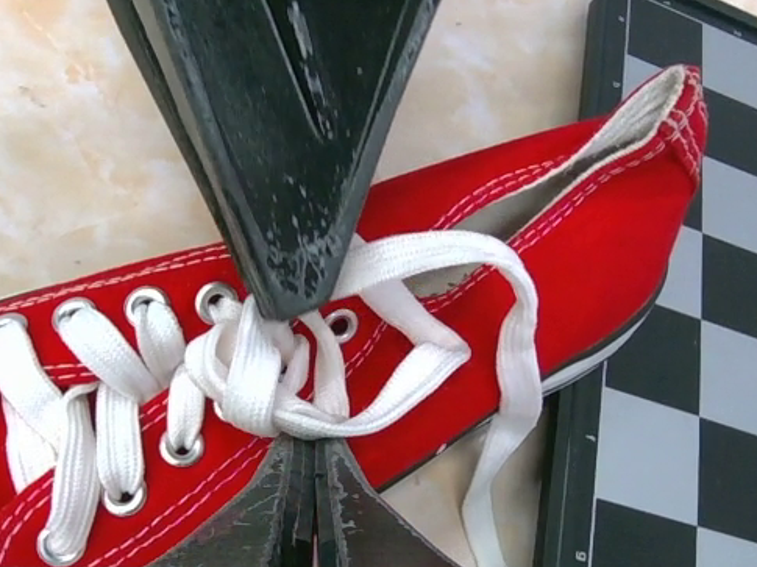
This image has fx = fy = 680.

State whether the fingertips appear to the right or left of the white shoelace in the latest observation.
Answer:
right
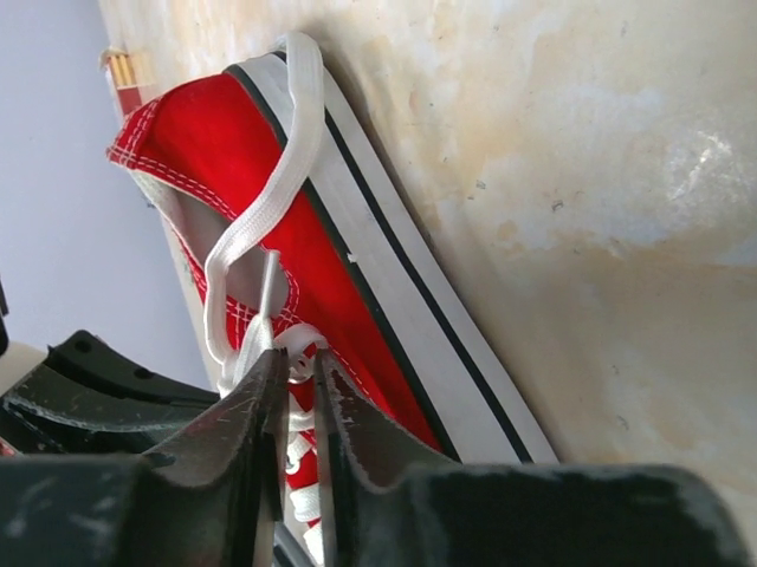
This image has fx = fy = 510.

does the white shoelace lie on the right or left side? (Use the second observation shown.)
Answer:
left
